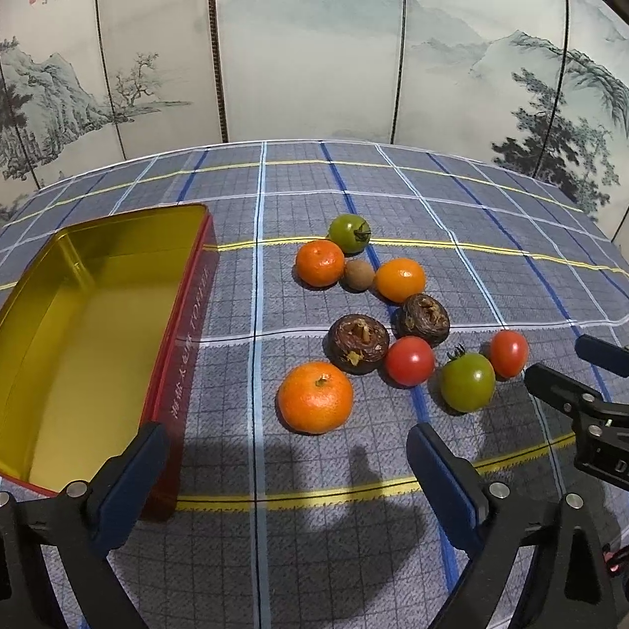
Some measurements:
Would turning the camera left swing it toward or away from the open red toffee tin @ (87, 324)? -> toward
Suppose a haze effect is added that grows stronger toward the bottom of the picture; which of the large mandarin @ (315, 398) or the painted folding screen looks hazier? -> the large mandarin
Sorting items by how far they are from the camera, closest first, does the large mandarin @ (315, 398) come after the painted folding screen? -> no
